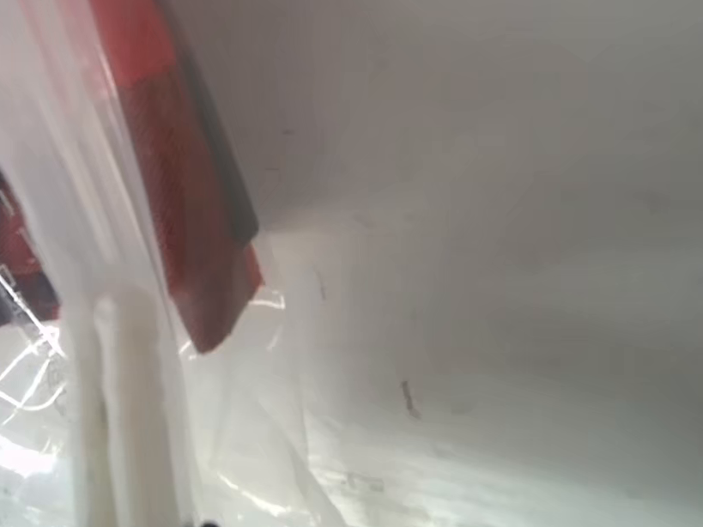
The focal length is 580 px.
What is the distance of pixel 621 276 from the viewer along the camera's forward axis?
137mm

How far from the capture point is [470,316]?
14.2 cm

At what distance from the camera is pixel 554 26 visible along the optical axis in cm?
13.2

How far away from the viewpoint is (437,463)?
0.15 metres

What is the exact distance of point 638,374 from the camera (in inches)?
5.47

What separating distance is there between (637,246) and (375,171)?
5.1 cm

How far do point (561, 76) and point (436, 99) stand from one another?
0.02 meters

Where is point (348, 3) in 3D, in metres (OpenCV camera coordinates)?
(-0.002, -0.056, 0.137)

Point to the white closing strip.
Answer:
(124, 428)

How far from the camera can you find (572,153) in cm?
13.5

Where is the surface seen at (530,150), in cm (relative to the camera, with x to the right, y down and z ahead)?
(3.4, -2.2, 13.6)

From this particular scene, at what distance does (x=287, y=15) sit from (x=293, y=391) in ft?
0.28

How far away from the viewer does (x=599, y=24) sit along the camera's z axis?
131 millimetres

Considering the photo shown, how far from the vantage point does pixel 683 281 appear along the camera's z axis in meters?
0.14

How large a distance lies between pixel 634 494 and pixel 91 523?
0.11 meters
